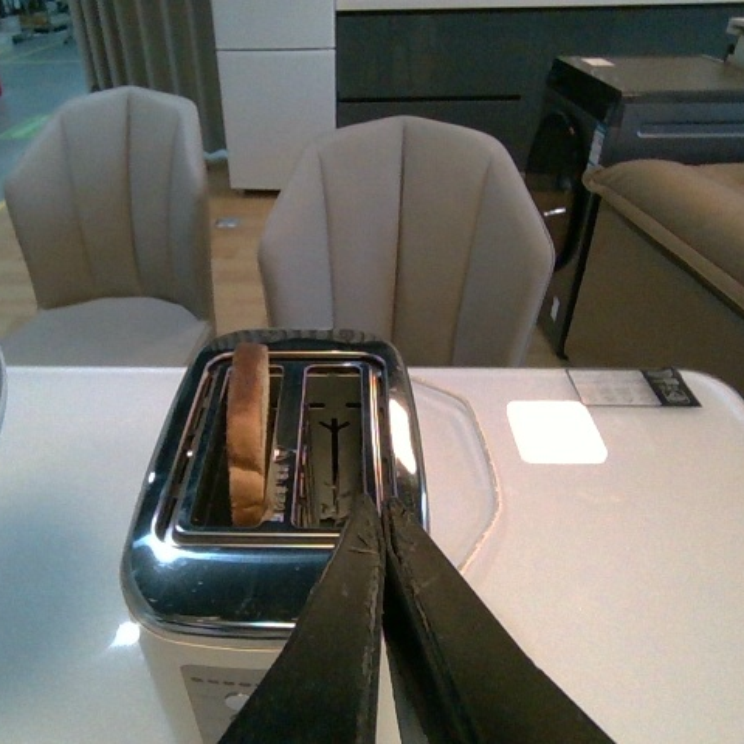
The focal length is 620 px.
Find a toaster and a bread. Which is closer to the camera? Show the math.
Toaster: pixel (214, 589), depth ≈ 27.0 cm
Bread: pixel (250, 368), depth ≈ 34.7 cm
Comparison: 27.0 < 34.7
Closer: toaster
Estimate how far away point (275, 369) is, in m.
0.417
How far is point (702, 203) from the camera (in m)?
1.324
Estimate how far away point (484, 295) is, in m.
1.093
